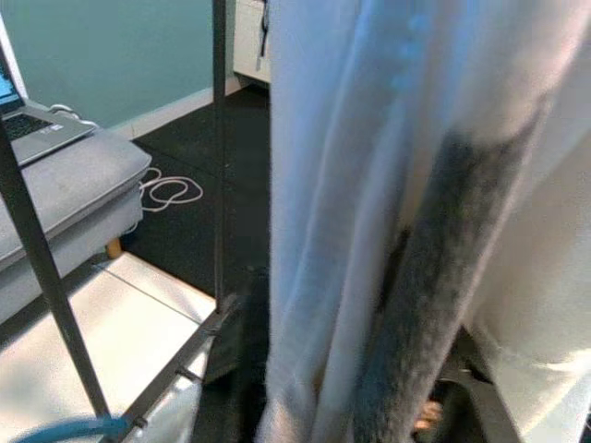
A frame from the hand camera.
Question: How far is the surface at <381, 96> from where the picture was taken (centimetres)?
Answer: 7.5 centimetres

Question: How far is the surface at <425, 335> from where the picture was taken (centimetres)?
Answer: 6.5 centimetres

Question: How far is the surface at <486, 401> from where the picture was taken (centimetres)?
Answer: 6.5 centimetres

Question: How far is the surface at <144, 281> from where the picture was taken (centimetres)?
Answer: 99.9 centimetres

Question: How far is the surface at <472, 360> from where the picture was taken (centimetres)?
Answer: 7.1 centimetres

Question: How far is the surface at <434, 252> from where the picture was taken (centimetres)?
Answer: 6.5 centimetres

